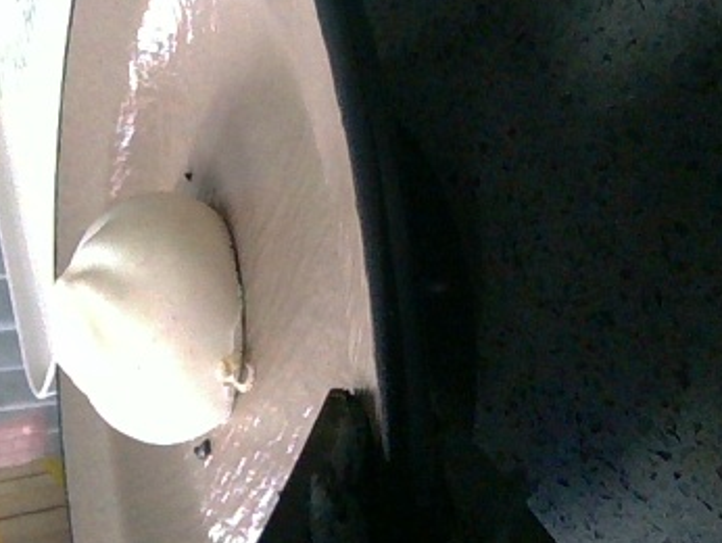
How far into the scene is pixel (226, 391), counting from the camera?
17.8 centimeters from the camera.
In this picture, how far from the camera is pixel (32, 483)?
I'd say 38.8 centimeters.
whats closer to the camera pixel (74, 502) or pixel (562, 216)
Pixel (562, 216) is closer to the camera.
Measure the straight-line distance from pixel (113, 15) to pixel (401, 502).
Approximately 17.2 centimeters.
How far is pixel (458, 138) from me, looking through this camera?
The depth is 15.8 centimeters.
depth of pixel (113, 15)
About 21.1 centimeters from the camera.
